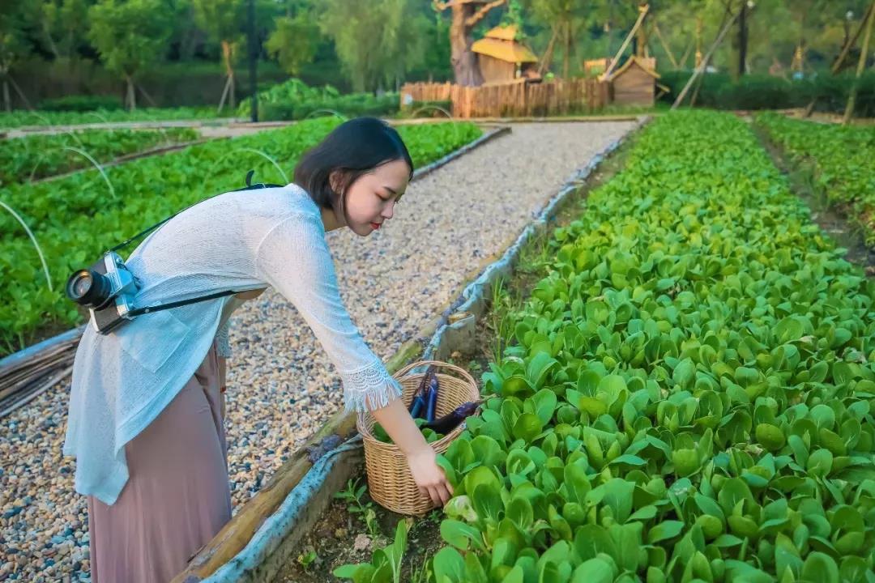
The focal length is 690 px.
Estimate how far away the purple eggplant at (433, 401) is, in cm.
235.4
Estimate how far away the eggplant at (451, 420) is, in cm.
213.9
